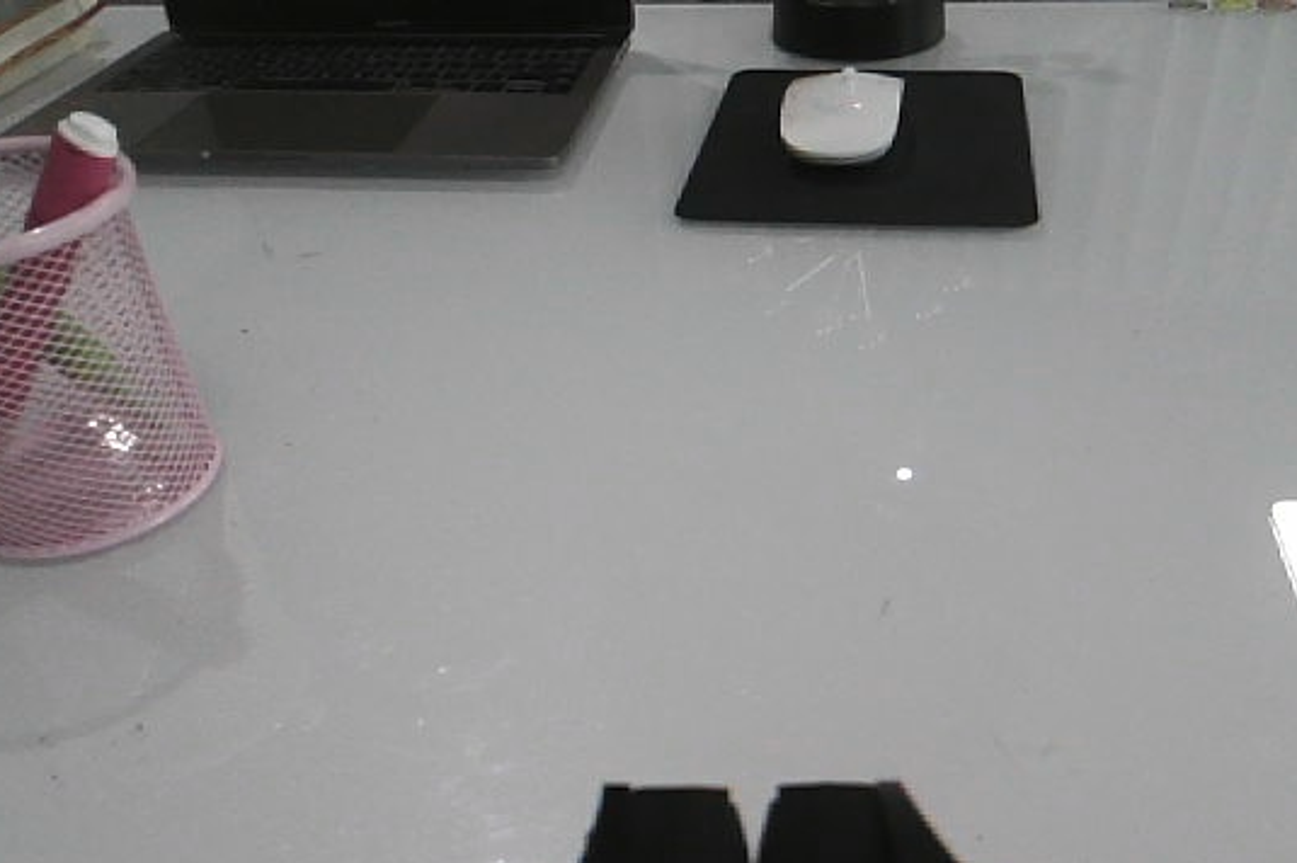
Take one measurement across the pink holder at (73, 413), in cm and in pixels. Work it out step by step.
Actual size ≈ 12.7 cm
Opposite edges: (94, 115), (94, 551)
Size in pixels = 551 - 115 = 436 px
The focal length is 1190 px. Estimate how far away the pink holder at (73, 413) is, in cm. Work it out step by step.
Distance = focal length · actual size / size in pixels = 1190 · 12.7 / 436 = 34.7 cm
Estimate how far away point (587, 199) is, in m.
0.569
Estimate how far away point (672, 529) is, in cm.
37.0
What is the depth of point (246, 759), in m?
0.304
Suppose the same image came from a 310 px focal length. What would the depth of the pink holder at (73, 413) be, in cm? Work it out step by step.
Distance = focal length · actual size / size in pixels = 310 · 12.7 / 436 = 9.0 cm
